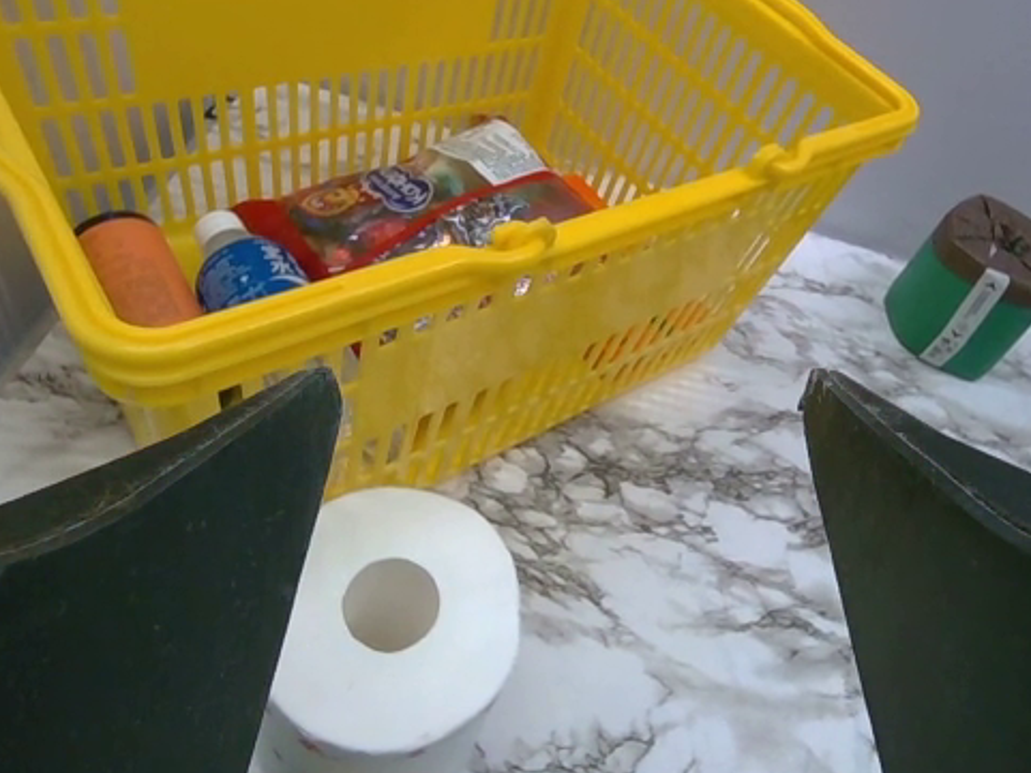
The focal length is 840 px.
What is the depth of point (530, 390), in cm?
46.5
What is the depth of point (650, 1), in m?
0.612
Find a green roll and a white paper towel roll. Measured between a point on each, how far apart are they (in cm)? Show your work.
Green roll: pixel (980, 279), depth ≈ 64.6 cm
White paper towel roll: pixel (391, 551), depth ≈ 34.7 cm
Offset in the image plane ≈ 39.7 cm
Depth offset = 64.6 - 34.7 = 29.9 cm
Straight-line distance = √(offset in the image plane² + depth offset²) = √(39.7² + 29.9²) = 49.7 cm
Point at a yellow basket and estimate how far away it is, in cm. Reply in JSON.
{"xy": [99, 1], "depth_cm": 44.9}
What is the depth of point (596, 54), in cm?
66.5
